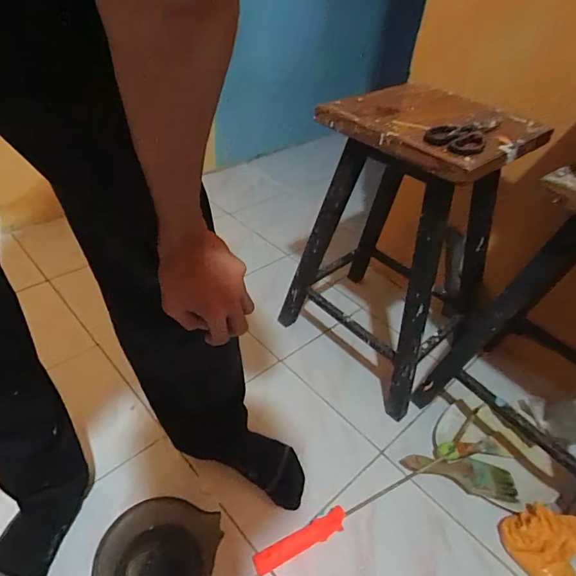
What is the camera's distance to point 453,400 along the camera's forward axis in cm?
95.3

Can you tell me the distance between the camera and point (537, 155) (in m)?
0.901

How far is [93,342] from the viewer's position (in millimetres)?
1004

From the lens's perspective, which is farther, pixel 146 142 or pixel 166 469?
pixel 166 469

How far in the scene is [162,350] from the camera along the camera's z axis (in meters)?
0.648

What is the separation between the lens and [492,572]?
2.369 ft

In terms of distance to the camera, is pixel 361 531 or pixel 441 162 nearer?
pixel 441 162

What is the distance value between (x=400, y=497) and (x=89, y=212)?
27.82 inches

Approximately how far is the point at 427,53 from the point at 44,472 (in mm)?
1066

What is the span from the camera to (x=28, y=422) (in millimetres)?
564

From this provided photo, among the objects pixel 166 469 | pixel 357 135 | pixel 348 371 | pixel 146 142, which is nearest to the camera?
pixel 146 142

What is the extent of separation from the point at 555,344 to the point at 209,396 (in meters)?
0.747

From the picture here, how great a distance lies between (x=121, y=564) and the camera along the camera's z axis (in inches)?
26.50

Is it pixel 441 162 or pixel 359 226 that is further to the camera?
pixel 359 226

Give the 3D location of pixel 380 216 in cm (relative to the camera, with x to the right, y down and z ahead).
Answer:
(22.8, -17.6, 107.3)

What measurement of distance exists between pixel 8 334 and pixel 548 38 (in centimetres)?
98.6

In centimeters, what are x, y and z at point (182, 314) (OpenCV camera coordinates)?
(-11.4, 2.8, 47.0)

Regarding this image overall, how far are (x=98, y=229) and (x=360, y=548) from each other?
2.129 feet

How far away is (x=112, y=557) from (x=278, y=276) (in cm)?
88.8

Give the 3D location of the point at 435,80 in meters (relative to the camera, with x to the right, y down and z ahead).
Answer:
(0.324, -0.457, 0.952)

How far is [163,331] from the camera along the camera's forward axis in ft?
2.032

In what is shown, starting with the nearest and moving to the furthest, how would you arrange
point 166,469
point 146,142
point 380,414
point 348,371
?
point 146,142
point 166,469
point 380,414
point 348,371

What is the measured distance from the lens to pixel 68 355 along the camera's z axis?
0.989 meters
